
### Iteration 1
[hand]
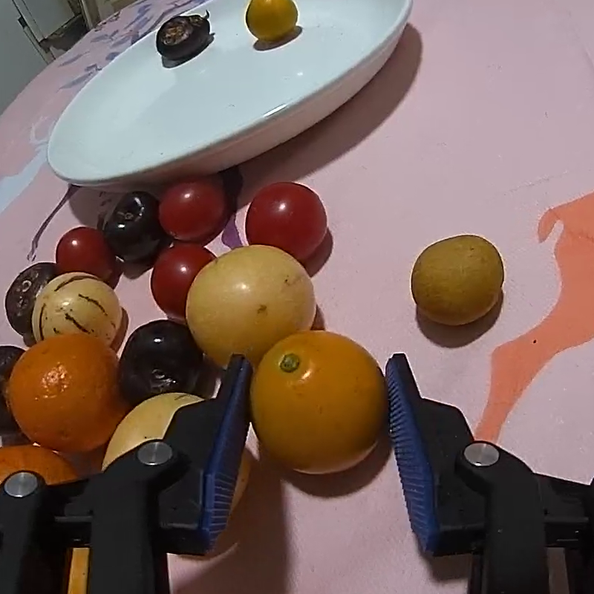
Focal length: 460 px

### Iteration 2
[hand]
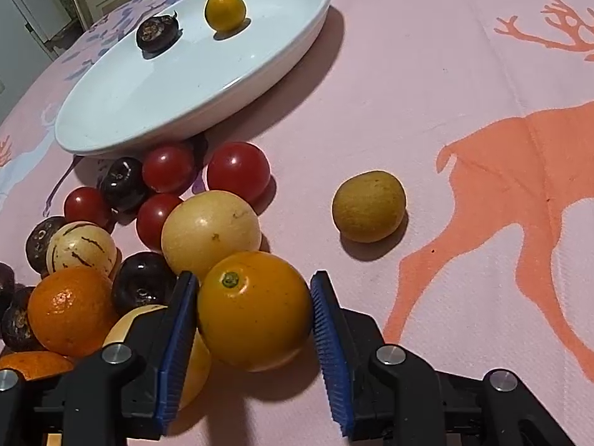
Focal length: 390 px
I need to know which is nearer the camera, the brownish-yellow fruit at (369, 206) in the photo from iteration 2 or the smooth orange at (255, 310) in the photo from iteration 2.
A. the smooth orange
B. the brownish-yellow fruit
A.

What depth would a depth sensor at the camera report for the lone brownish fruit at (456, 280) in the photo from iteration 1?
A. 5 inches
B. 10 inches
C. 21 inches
A.

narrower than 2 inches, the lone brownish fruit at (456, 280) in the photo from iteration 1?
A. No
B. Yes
B.

